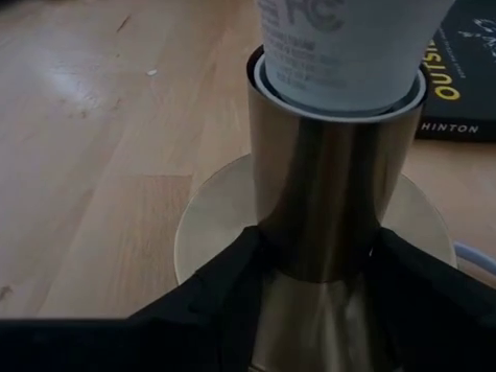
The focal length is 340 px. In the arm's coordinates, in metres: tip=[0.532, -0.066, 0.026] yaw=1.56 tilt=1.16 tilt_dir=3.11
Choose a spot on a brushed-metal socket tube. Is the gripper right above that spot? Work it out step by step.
Brushed-metal socket tube: at (326, 189)
Where the gripper would land: (309, 282)
Offset right in the image ≈ -0.002 m
Offset up in the image ≈ -0.013 m (measured parallel to the ground, though from here the point appears above the landing spot)
Image right, in the arm's axes = (cos(yaw), sin(yaw)) = (cos(1.56), sin(1.56)) = (0.011, 1.000)
Image up, in the arm's axes = (-sin(yaw), cos(yaw)) = (-1.000, 0.011)
Move = offset right × image right + offset up × image up = -0.002 × (0.011, 1.000) + (-0.013) × (-1.000, 0.011) = (0.013, -0.002) m
New position = tip + move = (0.532, -0.066) + (0.013, -0.002) = (0.545, -0.068) m
Length of the move = √(0.013² + (-0.002)²) = 0.013 m
Lined up (within 0.02 m)? 0.013 < 0.02, so yes
